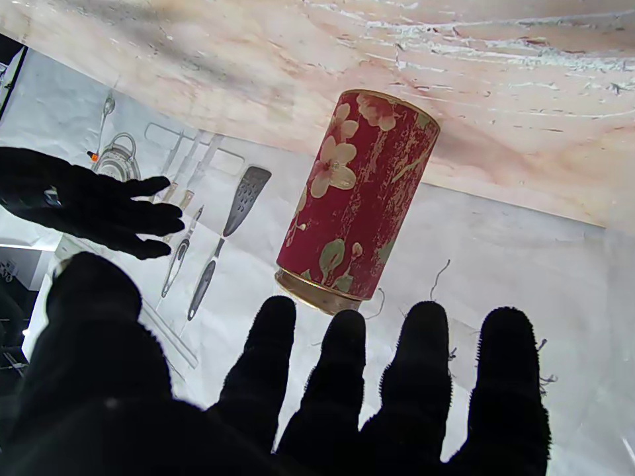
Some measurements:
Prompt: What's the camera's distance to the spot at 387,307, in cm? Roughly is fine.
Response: 56cm

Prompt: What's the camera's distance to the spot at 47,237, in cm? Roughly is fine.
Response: 278cm

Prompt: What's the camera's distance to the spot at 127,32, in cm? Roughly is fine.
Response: 40cm

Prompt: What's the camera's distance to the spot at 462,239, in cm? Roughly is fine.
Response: 53cm

